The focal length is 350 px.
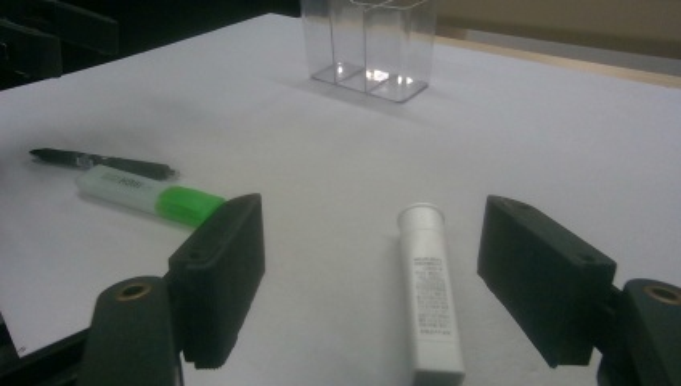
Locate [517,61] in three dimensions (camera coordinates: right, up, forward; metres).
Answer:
(0.211, 0.156, 0.408)

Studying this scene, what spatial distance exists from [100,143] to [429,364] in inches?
12.88

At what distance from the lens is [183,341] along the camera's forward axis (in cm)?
6.9

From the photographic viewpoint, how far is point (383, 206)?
0.763 feet

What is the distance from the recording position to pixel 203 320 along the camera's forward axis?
6.9 cm

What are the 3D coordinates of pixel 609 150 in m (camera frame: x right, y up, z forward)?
(0.209, 0.034, 0.267)

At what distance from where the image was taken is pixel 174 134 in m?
0.320

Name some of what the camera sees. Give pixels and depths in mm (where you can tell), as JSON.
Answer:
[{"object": "white tube", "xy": [432, 288], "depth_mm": 157}, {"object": "black pen", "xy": [100, 163], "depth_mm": 276}, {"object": "green highlighter", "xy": [151, 195], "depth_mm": 233}, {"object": "clear plastic organizer", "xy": [371, 44]}]

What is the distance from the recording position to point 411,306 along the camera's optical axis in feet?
0.498

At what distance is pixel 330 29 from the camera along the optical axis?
34.4cm

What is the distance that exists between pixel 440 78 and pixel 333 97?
124 millimetres

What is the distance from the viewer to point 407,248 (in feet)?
0.579

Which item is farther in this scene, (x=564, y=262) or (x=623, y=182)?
(x=623, y=182)

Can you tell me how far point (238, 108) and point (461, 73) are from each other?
24.9cm

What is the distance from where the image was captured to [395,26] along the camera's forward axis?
0.294 metres

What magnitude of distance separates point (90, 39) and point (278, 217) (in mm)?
195

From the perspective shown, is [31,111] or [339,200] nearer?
[339,200]

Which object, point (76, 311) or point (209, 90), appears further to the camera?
point (209, 90)
